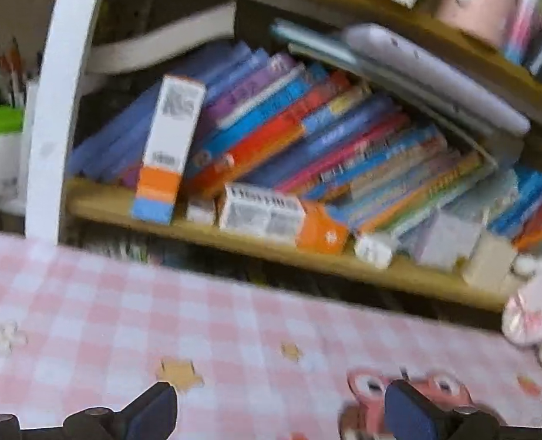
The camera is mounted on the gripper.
How far is the point at (41, 373) from me, looking through this camera? Tell me briefly.
Around 256 millimeters.
How far is the point at (256, 352) from me, looking through this camera? Tell me briefly.
Maybe 352 millimeters.
For the log: distance between the point at (256, 352) and the point at (41, 373)? Tell me briefly.
Looks like 175 millimeters.
How far is the point at (298, 385) located from the point at (202, 351)? Answer in a sentence.
I get 81 millimeters.
the depth at the point at (202, 351)? Answer in a sentence.
The point at (202, 351) sits about 334 millimeters away.
What distance separates the point at (350, 60) from the camera? Tell me briefly.
Maybe 435 millimeters.
Estimate how far from the lens the point at (298, 385) is. Answer in a sentence.
It's roughly 327 millimeters from the lens.
how far away is the point at (96, 82) from the camera in this shot
Answer in a sentence.
The camera is 425 millimeters from the point at (96, 82).
